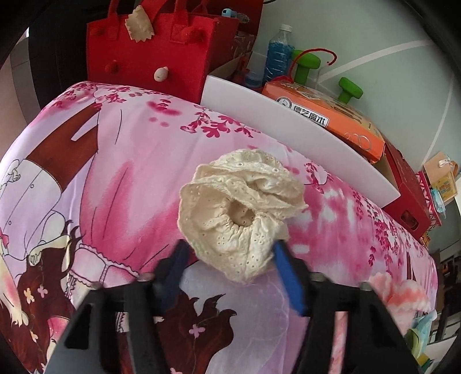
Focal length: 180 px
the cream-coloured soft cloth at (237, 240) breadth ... 7.2 centimetres
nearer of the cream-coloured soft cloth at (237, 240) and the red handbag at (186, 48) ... the cream-coloured soft cloth
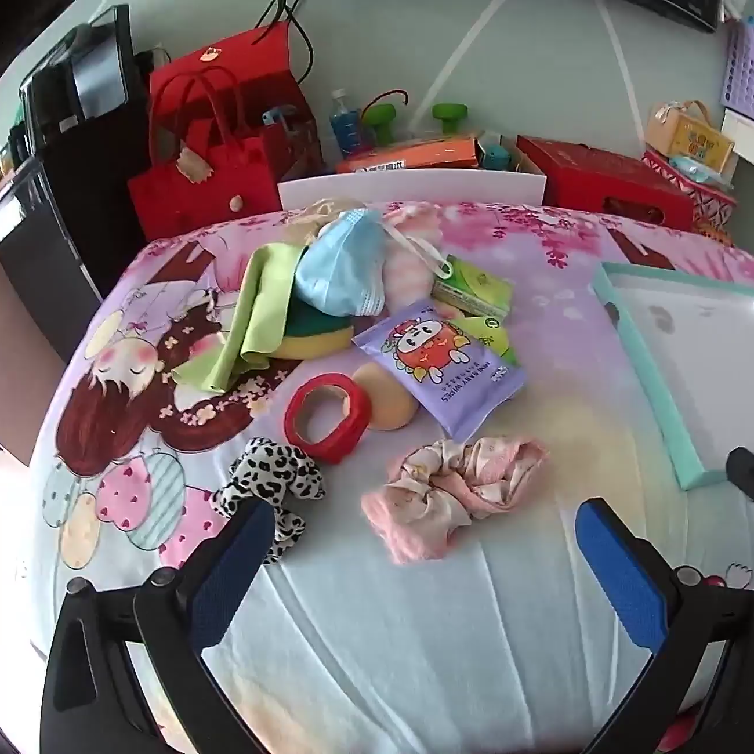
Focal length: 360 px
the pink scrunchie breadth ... 4.7 centimetres
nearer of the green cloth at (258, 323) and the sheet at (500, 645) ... the sheet
